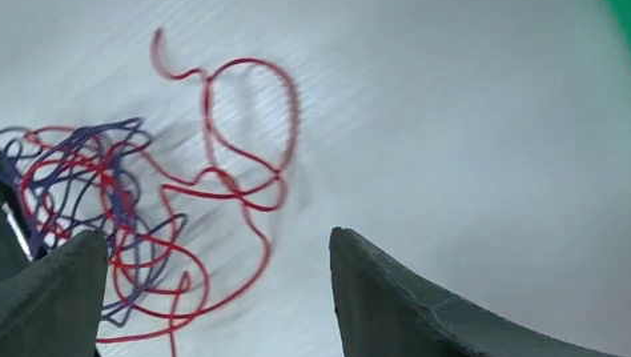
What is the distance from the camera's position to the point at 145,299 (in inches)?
10.10

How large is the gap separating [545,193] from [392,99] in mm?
62

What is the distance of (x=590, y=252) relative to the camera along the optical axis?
210 mm

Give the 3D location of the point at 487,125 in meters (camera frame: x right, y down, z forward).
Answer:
(0.060, -0.019, 0.216)

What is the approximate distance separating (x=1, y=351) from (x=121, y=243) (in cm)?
19.0

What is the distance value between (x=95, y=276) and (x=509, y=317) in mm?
151

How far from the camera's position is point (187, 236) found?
249mm

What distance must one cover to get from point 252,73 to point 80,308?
0.471 feet

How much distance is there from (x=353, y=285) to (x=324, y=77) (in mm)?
122

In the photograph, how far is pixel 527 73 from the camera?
21.1 cm

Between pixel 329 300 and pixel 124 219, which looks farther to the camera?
pixel 124 219

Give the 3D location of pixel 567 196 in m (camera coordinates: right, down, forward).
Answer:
(0.084, 0.006, 0.210)

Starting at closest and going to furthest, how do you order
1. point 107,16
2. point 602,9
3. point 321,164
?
point 602,9, point 321,164, point 107,16

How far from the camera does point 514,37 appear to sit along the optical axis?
0.212m

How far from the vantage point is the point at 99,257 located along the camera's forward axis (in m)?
0.131

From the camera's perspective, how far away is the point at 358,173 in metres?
0.228

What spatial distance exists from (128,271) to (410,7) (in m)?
0.165

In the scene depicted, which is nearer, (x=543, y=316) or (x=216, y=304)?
(x=543, y=316)

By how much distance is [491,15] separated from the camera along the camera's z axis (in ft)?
0.700

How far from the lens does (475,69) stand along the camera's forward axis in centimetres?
21.6

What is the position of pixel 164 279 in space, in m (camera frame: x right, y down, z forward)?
(-0.069, 0.046, 0.253)

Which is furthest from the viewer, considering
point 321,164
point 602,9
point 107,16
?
point 107,16

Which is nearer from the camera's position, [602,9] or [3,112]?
[602,9]
